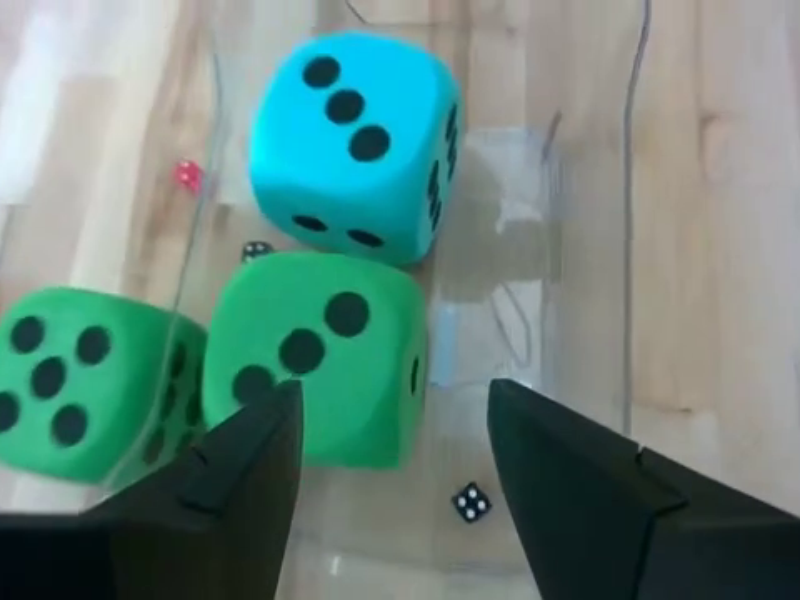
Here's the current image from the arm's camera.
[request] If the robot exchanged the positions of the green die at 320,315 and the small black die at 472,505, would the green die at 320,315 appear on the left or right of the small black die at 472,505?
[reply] right
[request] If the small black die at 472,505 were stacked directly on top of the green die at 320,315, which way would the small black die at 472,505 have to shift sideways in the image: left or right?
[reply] left
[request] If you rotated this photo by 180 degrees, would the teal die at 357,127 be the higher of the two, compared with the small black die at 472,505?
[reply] no
